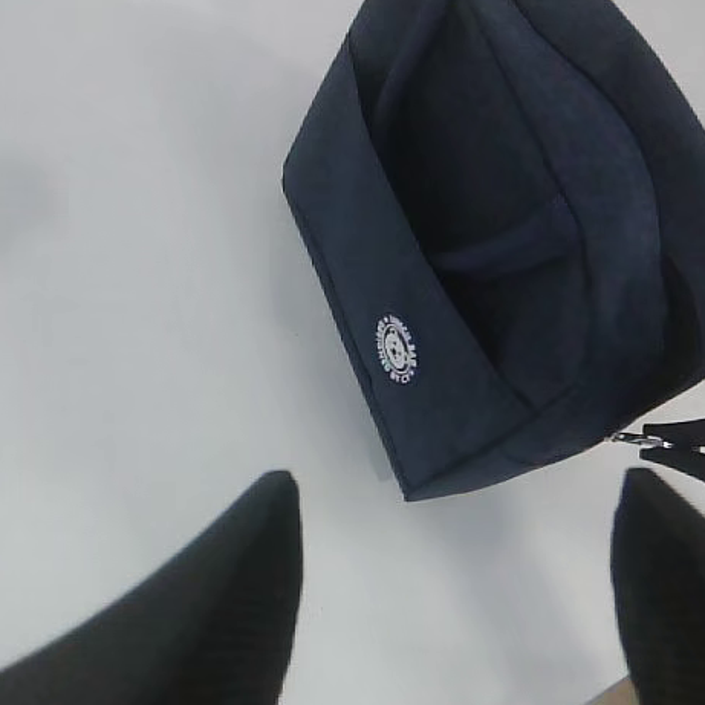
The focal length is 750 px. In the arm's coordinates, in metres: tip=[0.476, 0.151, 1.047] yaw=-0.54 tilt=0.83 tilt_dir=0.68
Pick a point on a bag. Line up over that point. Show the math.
Bag: pixel (517, 208)
Spot straight below the gripper: (243, 602)
Gap right in the picture ≈ 0.064 m
Gap up in the picture ≈ 0.131 m
Picture right, in the arm's axes = (cos(yaw), sin(yaw)) = (cos(-0.54), sin(-0.54)) = (0.858, -0.514)
Picture up, in the arm's axes = (-sin(yaw), cos(yaw)) = (0.514, 0.858)
Move = gap right × picture right + gap up × picture up = 0.064 × (0.858, -0.514) + 0.131 × (0.514, 0.858) = (0.122, 0.080) m
New position = tip + move = (0.476, 0.151) + (0.122, 0.080) = (0.598, 0.231) m
Length of the move = √(0.122² + 0.080²) = 0.146 m
Already lined up (within 0.02 m)? 0.146 ≥ 0.02, so no
